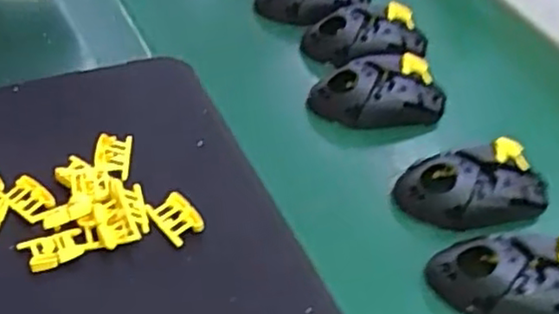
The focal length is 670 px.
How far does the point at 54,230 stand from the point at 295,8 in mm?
384

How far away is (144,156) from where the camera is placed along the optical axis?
1.769 feet

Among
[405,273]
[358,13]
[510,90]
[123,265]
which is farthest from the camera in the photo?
[510,90]

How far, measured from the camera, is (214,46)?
79.6 centimetres

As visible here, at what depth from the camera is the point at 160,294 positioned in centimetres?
43.4

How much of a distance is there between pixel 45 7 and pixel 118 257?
0.358 m

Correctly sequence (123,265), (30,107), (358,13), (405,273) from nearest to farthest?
(123,265) < (30,107) < (405,273) < (358,13)

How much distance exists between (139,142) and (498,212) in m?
0.282

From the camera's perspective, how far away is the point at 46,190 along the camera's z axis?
0.462 meters

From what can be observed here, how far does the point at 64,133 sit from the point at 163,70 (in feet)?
0.364

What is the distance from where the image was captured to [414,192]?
0.543 m

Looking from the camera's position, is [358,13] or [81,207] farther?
[358,13]

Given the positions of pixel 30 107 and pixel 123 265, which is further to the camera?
pixel 30 107

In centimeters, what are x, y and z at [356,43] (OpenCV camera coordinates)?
(6.9, -10.6, 68.1)

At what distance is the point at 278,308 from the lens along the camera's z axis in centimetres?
43.9

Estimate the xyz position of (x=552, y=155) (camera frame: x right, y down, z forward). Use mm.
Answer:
(260, 2, 728)

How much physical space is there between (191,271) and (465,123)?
485 millimetres

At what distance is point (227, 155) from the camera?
0.533 meters

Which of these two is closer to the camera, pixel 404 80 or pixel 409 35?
pixel 404 80

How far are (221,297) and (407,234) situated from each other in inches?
8.98

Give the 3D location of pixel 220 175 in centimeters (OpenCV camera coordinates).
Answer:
(-4.7, 1.4, 52.1)

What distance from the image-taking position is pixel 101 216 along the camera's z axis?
1.469ft

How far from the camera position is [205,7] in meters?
0.829
